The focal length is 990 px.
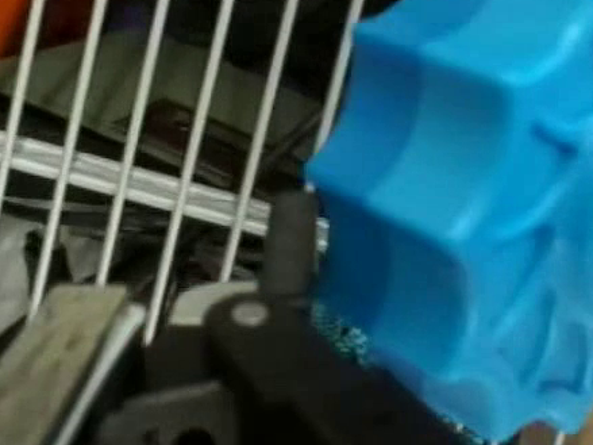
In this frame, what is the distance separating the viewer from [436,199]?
128mm

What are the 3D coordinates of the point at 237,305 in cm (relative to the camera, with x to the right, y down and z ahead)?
(-0.7, 1.0, 12.2)

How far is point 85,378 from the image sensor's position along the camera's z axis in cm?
10.6

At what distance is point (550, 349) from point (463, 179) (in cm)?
3.3

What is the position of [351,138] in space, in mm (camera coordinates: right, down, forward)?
(8, -12, 140)

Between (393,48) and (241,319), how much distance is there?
4.4 cm

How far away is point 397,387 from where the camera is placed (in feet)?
0.32

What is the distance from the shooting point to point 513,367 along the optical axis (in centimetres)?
14.0

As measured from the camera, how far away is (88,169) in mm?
355

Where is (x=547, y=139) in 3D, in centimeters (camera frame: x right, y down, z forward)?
(3.3, -1.1, 12.7)

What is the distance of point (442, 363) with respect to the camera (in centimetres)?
13.2

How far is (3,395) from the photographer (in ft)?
0.34

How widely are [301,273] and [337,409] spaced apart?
38 mm

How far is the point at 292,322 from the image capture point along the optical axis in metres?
0.12

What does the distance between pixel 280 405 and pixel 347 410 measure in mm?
11

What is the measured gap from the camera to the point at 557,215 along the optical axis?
0.13 metres
